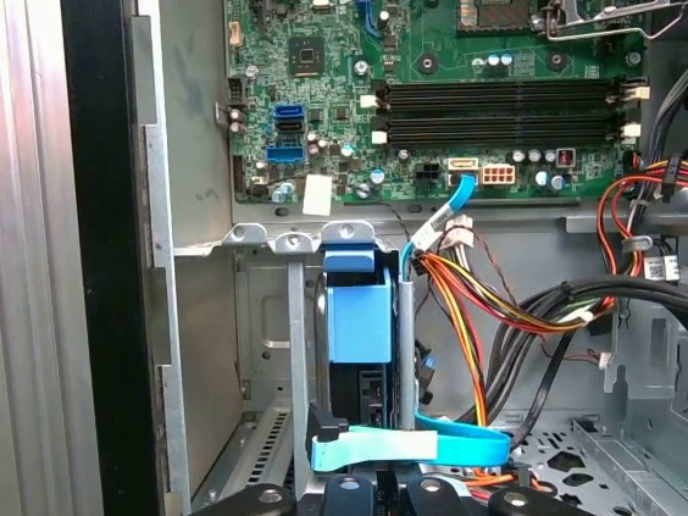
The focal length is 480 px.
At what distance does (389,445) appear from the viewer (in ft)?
0.455

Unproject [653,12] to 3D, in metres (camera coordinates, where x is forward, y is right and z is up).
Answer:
(0.265, 0.169, 0.134)

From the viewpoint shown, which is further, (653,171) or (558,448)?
(558,448)

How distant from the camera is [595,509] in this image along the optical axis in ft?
0.752

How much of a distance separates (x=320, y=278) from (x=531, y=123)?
187 mm

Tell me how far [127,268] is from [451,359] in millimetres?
231

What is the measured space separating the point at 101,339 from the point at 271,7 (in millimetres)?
230

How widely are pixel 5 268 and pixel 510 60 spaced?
14.27 inches

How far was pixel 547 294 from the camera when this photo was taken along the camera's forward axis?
26.3 centimetres

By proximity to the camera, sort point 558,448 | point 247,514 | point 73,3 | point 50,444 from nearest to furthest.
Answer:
point 247,514, point 73,3, point 558,448, point 50,444

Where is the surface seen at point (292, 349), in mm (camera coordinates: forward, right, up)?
(170, -18, -32)

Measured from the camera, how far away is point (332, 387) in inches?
6.68

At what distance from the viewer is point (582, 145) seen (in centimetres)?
29.0

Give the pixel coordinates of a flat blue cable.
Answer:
(410, 444)

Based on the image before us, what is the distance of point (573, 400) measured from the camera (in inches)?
12.50

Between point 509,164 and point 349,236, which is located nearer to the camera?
point 349,236

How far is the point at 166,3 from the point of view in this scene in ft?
0.699

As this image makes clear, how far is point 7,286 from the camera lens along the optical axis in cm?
33.7
